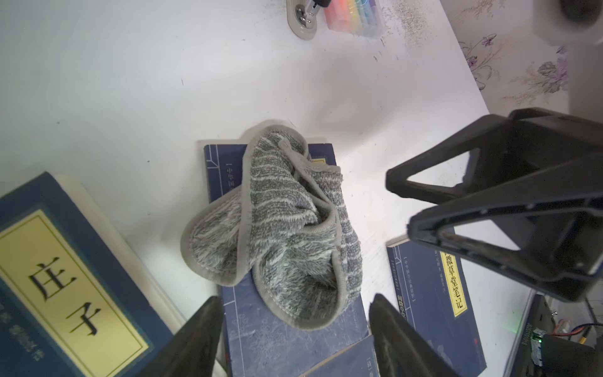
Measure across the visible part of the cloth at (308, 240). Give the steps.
Actual size: about 12.3 cm
Edge pixels: (229, 191), (362, 274)
Apparent size = sqrt((362 - 229)^2 + (274 - 191)^2) = 157 px
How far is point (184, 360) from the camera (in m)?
0.06
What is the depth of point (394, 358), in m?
0.08
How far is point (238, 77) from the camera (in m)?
0.20
